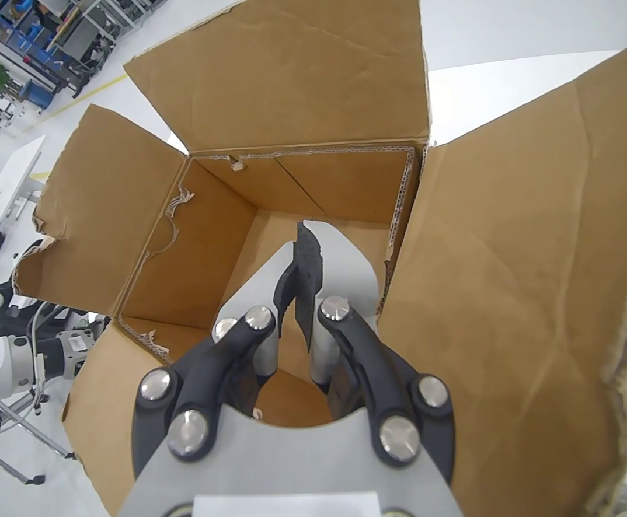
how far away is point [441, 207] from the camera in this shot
The z-distance from the camera to point [441, 207] is 6.6 inches.
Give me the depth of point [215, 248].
Measured from the camera, point [215, 248] is 16.5 inches away.
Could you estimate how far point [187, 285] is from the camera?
The distance between the lens and point [187, 285] is 15.4 inches.
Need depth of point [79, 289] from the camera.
Looking through the camera, point [79, 289] is about 11.6 inches away.
